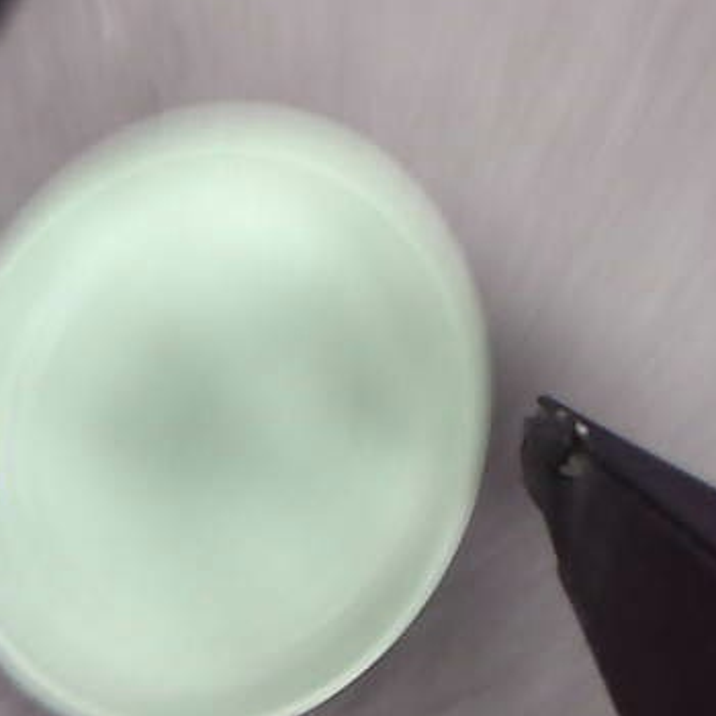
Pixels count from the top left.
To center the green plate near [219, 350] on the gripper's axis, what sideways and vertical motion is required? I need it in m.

0.016 m left / 0.083 m down

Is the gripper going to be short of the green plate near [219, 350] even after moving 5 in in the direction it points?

yes

